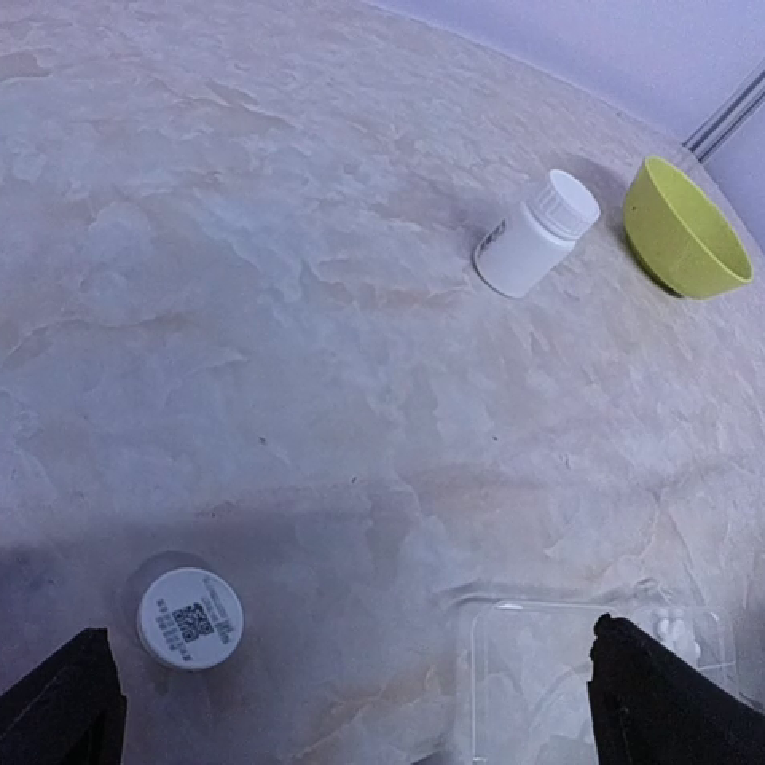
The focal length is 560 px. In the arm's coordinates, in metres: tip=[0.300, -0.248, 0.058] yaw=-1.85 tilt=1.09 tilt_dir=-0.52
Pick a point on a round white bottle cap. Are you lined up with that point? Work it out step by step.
Round white bottle cap: at (192, 612)
Where the gripper would land if lowered vertically: (273, 676)
Gap right in the image: about -0.024 m
Gap up in the image: about 0.013 m
Image right, in the arm's axes = (cos(yaw), sin(yaw)) = (cos(-1.85), sin(-1.85)) = (-0.276, -0.961)
Image up, in the arm's axes = (-sin(yaw), cos(yaw)) = (0.961, -0.276)
Move = gap right * image right + gap up * image up = -0.024 * (-0.276, -0.961) + 0.013 * (0.961, -0.276) = (0.019, 0.019) m
New position = tip + move = (0.300, -0.248) + (0.019, 0.019) = (0.319, -0.229) m
Distance to move = sqrt(0.019^2 + 0.019^2) = 0.027 m
Lined up (within 0.02 m)? 0.027 >= 0.02, so no
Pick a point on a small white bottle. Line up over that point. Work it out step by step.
Small white bottle: at (549, 222)
Where the gripper would land if lowered vertically: (273, 676)
Gap right in the image: about 0.095 m
Gap up in the image: about 0.167 m
Image right, in the arm's axes = (cos(yaw), sin(yaw)) = (cos(-1.85), sin(-1.85)) = (-0.276, -0.961)
Image up, in the arm's axes = (-sin(yaw), cos(yaw)) = (0.961, -0.276)
Move = gap right * image right + gap up * image up = 0.095 * (-0.276, -0.961) + 0.167 * (0.961, -0.276) = (0.134, -0.137) m
New position = tip + move = (0.300, -0.248) + (0.134, -0.137) = (0.434, -0.385) m
Distance to move = sqrt(0.134^2 + (-0.137)^2) = 0.192 m
Lined up already (within 0.02 m)? 0.192 >= 0.02, so no
